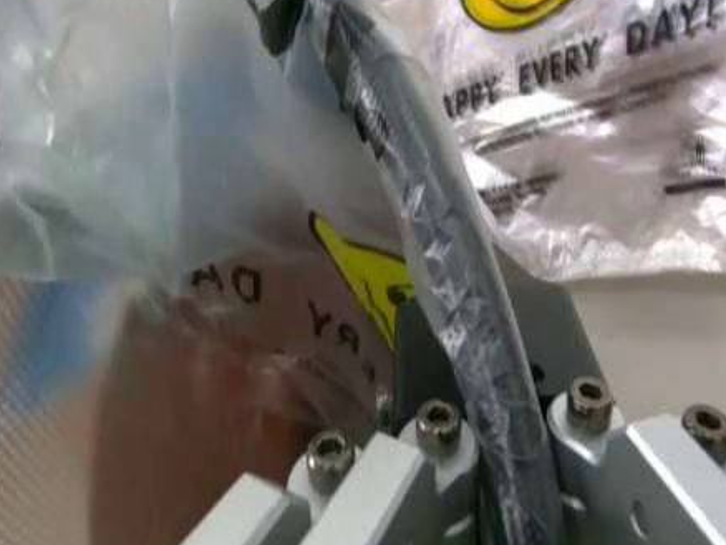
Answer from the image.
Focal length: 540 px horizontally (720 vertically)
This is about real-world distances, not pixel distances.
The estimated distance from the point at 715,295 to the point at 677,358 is 0.049 meters.
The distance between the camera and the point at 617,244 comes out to 0.350 meters.
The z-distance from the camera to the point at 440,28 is 0.407 meters.
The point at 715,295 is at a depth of 0.371 meters.
